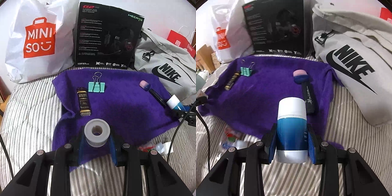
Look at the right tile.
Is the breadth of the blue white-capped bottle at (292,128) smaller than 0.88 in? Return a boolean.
false
